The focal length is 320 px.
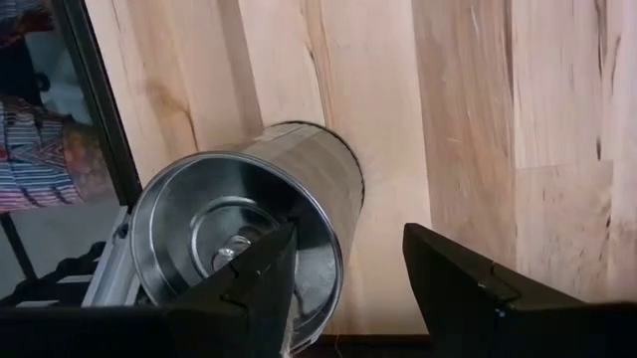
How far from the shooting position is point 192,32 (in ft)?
0.577

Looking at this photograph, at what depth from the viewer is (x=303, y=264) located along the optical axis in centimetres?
11.6

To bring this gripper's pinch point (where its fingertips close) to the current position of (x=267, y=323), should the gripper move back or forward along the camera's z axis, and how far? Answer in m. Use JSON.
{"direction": "back", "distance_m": 0.038}

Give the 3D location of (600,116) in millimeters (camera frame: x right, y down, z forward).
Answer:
(138, -31, 159)

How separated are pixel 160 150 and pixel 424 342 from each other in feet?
0.681

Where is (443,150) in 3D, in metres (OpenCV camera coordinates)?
(0.065, -0.016, 0.175)

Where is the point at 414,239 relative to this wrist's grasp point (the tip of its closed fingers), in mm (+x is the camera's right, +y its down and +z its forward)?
(16, -1, -14)

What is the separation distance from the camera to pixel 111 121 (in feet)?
0.640

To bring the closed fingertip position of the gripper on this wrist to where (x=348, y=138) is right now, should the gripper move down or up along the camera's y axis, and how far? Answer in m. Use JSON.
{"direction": "up", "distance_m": 0.041}

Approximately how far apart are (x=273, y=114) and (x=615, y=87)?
0.172 m

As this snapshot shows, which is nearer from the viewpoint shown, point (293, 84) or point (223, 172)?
point (223, 172)

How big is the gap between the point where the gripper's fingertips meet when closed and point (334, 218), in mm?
9

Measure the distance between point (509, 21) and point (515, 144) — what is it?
0.061 m

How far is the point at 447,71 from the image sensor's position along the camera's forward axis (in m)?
0.163

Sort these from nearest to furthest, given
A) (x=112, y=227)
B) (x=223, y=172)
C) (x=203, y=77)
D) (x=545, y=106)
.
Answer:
(x=223, y=172) → (x=545, y=106) → (x=203, y=77) → (x=112, y=227)

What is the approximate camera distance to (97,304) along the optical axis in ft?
0.611

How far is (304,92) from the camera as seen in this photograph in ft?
0.580

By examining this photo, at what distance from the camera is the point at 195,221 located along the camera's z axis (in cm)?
12.2

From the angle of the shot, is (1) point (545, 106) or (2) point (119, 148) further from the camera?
(2) point (119, 148)

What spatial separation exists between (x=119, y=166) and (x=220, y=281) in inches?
7.03

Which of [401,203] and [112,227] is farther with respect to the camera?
[112,227]

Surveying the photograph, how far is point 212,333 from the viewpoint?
44 millimetres

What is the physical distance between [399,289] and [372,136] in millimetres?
99

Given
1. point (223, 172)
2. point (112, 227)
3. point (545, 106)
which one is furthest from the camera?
point (112, 227)

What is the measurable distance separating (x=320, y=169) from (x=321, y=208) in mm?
24

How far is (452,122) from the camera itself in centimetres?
17.0

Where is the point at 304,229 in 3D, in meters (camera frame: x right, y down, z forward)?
(-0.007, 0.017, 0.113)
